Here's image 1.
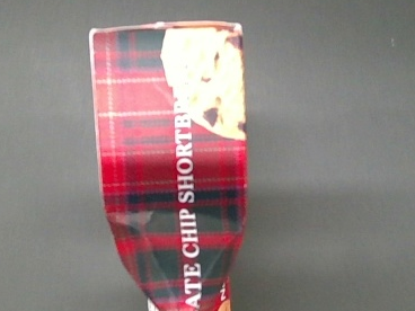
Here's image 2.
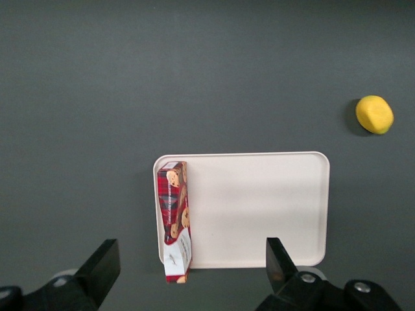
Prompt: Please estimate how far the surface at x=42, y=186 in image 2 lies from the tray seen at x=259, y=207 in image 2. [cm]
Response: about 46.6 centimeters

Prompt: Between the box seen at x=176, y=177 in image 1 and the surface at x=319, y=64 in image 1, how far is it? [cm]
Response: about 21.9 centimeters

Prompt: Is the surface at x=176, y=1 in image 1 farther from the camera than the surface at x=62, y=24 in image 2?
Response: no

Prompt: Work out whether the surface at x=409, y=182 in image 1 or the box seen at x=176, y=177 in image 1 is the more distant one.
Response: the surface at x=409, y=182 in image 1

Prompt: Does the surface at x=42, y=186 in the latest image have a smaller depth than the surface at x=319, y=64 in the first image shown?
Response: no

